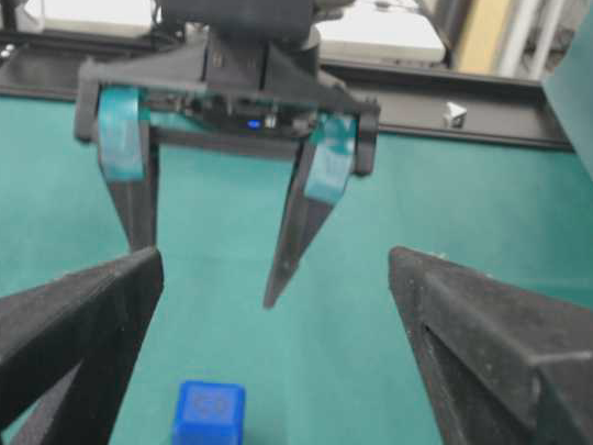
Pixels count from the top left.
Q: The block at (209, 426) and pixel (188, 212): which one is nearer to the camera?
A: The block at (209, 426).
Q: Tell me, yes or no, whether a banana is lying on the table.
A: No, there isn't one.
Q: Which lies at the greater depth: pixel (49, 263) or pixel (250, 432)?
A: Pixel (49, 263).
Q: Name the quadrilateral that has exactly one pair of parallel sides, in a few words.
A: A trapezoid (or trapezium).
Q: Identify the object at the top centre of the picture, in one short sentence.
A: It is a dark robotic gripper with two fingers pointing down.
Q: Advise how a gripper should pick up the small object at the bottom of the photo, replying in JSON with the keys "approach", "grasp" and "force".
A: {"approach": "from above, with the jaws open", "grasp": "close on two opposite sides", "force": "gentle but firm"}
